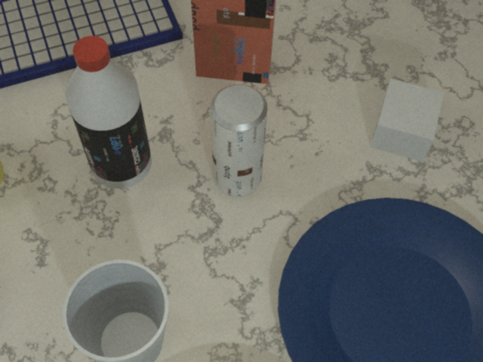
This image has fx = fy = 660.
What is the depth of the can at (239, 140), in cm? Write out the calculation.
True size ≈ 5.0 cm
Opposite edges: (212, 140), (264, 140)
Size in pixels = 264 - 212 = 52 px
Distance = focal length * true size / size in pixels = 660 * 5.0 / 52 = 63.5 cm
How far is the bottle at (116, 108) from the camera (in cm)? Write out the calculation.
True size ≈ 6.4 cm
Opposite edges: (75, 123), (139, 100)
Size in pixels = sqrt((139 - 75)^2 + (123 - 100)^2) = 68 px
Distance = focal length * true size / size in pixels = 660 * 6.4 / 68 = 62.1 cm
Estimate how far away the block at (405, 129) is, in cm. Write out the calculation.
True size ≈ 7.9 cm
Opposite edges: (398, 155), (417, 86)
Size in pixels = sqrt((417 - 398)^2 + (155 - 86)^2) = 72 px
Distance = focal length * true size / size in pixels = 660 * 7.9 / 72 = 72.4 cm
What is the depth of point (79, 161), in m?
0.729
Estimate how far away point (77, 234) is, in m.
0.685
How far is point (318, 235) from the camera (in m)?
0.674
